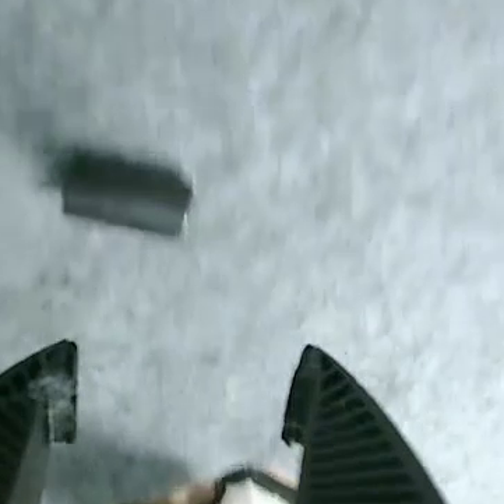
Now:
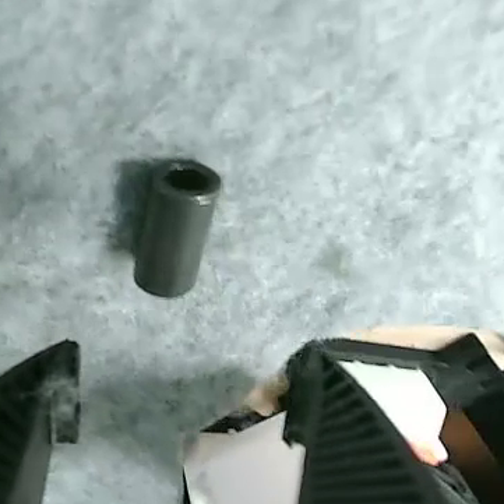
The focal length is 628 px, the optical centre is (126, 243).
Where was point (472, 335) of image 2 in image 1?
out of view
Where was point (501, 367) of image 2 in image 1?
out of view
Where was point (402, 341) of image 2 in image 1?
hidden
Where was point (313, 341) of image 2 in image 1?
[248, 461]
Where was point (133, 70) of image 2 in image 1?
[202, 207]
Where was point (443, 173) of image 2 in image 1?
[388, 360]
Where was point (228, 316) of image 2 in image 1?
[192, 414]
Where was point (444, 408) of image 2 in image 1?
out of view
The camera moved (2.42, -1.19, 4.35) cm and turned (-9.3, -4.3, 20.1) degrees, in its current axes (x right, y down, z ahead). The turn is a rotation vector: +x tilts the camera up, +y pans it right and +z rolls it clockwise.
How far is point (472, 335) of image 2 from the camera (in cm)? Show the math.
Match in image 1: out of view, so can't triangulate
Depth ≈ 22.4 cm
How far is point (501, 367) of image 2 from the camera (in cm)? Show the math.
Match in image 1: out of view, so can't triangulate
Depth ≈ 23.3 cm
